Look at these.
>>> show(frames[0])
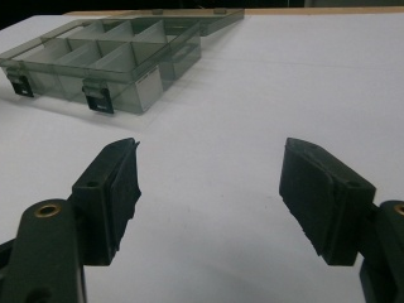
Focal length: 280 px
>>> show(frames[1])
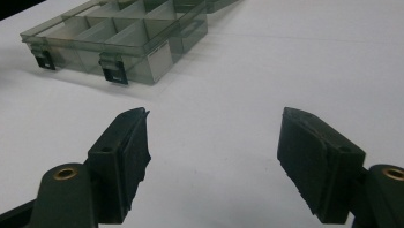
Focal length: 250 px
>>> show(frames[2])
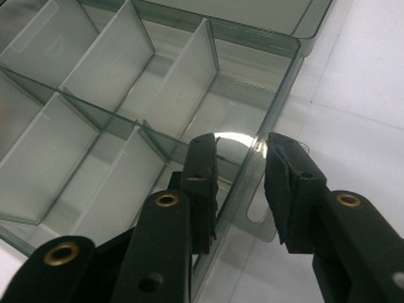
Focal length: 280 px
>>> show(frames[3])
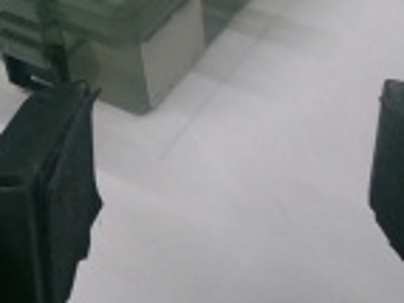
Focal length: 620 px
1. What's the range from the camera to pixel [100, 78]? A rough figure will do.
8 in
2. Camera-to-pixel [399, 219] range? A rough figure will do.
4 in
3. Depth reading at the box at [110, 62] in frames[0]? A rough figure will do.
10 in
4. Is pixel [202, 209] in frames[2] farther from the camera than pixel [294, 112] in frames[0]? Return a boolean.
false
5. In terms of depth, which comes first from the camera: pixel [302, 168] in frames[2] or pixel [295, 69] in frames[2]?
pixel [302, 168] in frames[2]
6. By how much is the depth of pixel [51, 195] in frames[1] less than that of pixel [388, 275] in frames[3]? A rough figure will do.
4 in
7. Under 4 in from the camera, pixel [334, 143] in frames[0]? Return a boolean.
false
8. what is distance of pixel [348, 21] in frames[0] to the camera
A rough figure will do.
14 in
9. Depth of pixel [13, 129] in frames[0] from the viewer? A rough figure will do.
10 in
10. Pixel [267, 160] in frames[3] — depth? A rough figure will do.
8 in
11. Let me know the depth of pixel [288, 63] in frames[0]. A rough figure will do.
11 in
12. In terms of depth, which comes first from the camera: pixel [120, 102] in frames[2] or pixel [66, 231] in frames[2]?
pixel [66, 231] in frames[2]
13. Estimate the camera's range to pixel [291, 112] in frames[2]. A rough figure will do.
6 in
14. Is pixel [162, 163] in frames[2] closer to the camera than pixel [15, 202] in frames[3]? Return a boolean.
false
